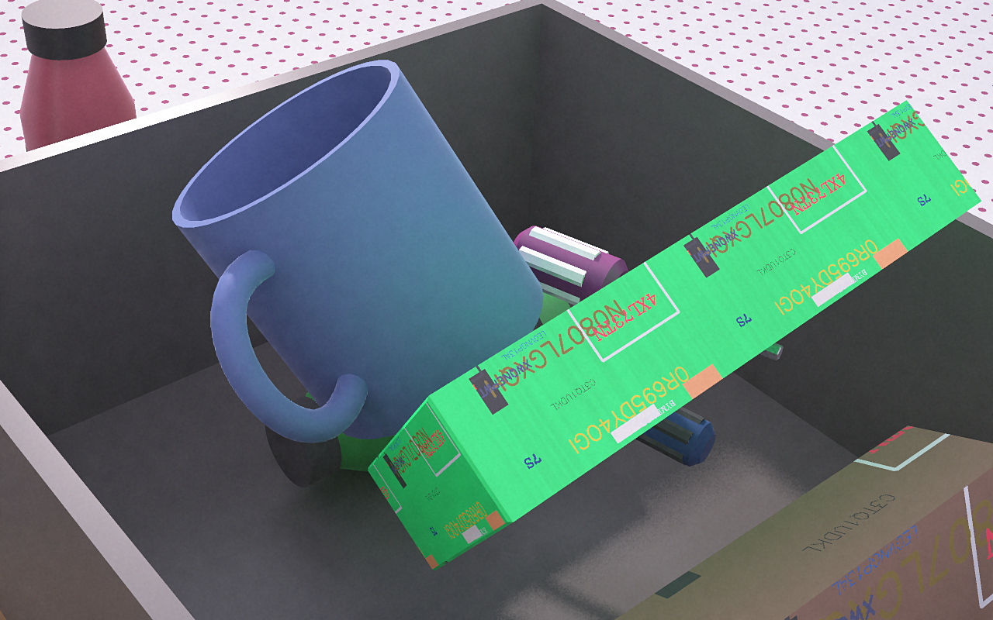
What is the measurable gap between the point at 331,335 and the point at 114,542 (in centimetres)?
10.4

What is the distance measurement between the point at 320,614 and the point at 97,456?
0.386ft

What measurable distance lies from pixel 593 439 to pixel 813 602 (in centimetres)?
7.5

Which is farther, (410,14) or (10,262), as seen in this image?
(410,14)

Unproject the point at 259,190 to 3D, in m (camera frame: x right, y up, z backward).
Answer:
(-0.080, 0.040, -0.452)

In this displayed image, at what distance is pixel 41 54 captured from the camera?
509mm

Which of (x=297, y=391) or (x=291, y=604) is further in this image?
(x=297, y=391)

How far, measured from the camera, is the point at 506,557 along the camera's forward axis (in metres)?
0.476

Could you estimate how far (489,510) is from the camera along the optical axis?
12.54 inches

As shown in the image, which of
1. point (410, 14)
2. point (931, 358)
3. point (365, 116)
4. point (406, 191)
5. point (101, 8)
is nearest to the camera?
point (406, 191)

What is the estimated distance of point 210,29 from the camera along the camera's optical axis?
271.8 centimetres

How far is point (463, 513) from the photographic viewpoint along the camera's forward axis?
336 millimetres

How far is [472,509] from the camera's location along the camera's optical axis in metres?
0.329

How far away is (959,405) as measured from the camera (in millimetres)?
477

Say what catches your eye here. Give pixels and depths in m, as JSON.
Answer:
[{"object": "box", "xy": [663, 334], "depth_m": 0.338}]

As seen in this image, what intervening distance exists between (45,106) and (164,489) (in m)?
0.155

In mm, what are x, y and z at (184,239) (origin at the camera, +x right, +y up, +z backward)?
(-119, 27, -513)

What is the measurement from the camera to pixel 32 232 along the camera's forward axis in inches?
18.42
